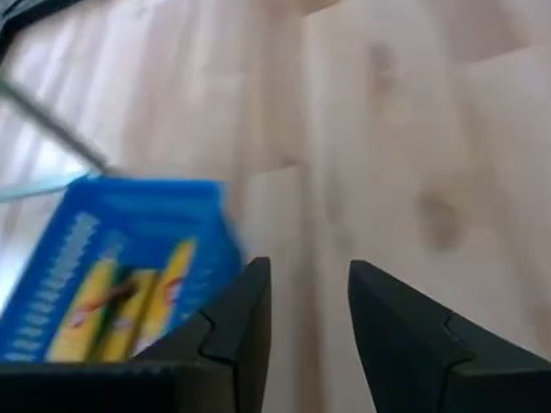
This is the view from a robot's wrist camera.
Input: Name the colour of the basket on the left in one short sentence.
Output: The basket is blue.
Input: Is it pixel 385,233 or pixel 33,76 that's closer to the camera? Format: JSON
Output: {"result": "pixel 385,233"}
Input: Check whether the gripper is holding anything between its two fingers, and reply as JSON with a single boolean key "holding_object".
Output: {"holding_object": false}
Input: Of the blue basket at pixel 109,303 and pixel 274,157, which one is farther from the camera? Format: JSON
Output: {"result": "pixel 274,157"}
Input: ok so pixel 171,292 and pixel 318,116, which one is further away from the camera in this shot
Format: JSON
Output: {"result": "pixel 318,116"}
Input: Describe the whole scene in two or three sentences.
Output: Two black gripper fingers reach in from the bottom of the photo above a light wooden surface. On the left, a blue plastic basket holds several yellow items with something green and dark among them. The background is blurry, and much of the wooden surface is bare.
